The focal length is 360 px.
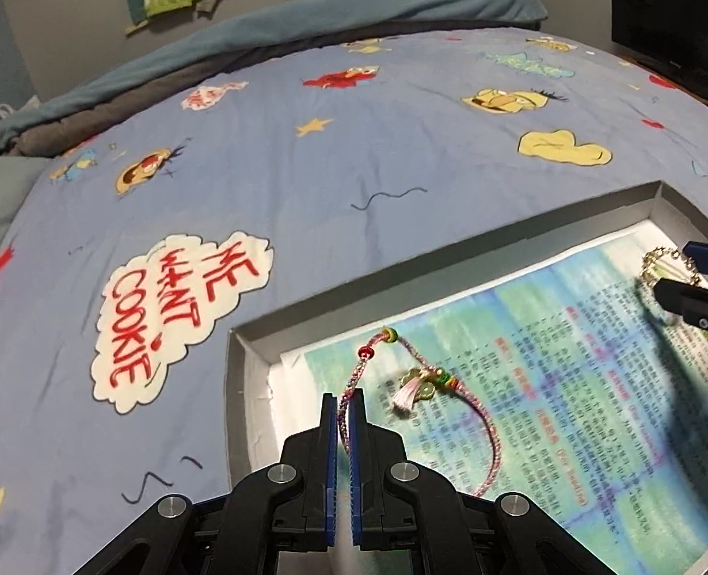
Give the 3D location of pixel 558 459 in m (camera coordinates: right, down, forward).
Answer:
(0.087, 0.070, 0.118)

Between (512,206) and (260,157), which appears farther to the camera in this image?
(260,157)

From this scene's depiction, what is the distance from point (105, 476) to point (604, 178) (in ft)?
1.359

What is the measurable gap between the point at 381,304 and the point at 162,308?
6.01 inches

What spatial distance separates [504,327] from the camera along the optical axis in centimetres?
16.5

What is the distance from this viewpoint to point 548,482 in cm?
11.3

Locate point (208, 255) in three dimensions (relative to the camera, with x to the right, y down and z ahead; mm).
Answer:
(-109, -26, 250)

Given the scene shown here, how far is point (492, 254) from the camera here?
171 mm

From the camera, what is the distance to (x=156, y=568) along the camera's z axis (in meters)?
0.038

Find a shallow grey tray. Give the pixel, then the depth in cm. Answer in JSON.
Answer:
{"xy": [241, 373], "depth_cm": 15.0}

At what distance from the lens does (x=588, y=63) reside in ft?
1.644

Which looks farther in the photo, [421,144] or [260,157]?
[260,157]

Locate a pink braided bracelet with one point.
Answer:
[495,445]

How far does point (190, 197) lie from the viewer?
323mm

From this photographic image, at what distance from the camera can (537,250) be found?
17.8 centimetres

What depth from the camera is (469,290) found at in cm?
18.1

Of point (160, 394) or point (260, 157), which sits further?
point (260, 157)

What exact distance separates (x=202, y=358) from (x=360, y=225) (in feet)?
0.439

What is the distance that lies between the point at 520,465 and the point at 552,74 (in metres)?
0.599
